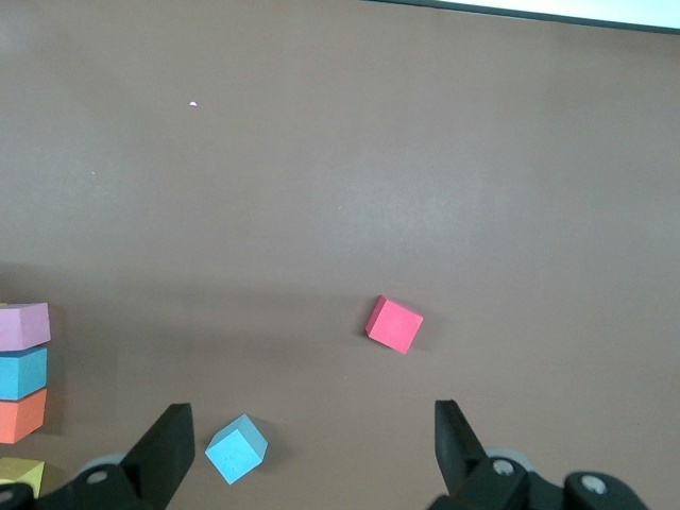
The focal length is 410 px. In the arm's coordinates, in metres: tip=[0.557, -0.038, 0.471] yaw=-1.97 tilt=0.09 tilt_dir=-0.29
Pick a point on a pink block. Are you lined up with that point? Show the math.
Pink block: at (393, 324)
Spot straight below the gripper: (335, 286)
Error right in the picture ≈ 0.083 m
Error up in the picture ≈ -0.050 m
Picture right, in the arm's axes = (cos(yaw), sin(yaw)) = (cos(-1.97), sin(-1.97)) = (-0.389, -0.921)
Picture up, in the arm's axes = (-sin(yaw), cos(yaw)) = (0.921, -0.389)
Move = error right × picture right + error up × picture up = 0.083 × (-0.389, -0.921) + (-0.050) × (0.921, -0.389) = (-0.078, -0.057) m
Target = tip + move = (0.557, -0.038) + (-0.078, -0.057) = (0.479, -0.095) m
Distance to move = √((-0.078)² + (-0.057)²) = 0.097 m
Lined up (within 0.02 m)? 0.097 ≥ 0.02, so no
